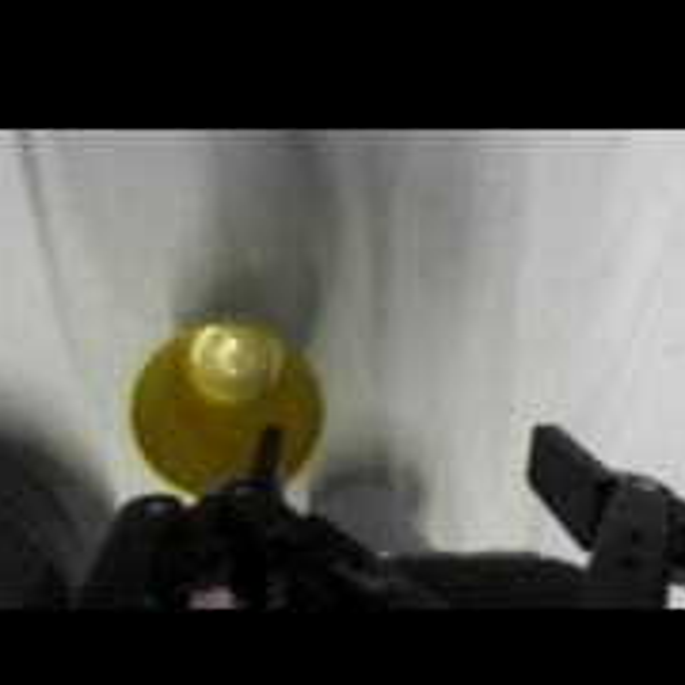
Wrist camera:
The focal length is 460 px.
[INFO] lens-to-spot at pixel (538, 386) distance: 28.5 centimetres
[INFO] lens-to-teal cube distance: Teal cube not visible
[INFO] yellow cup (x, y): (226, 405)
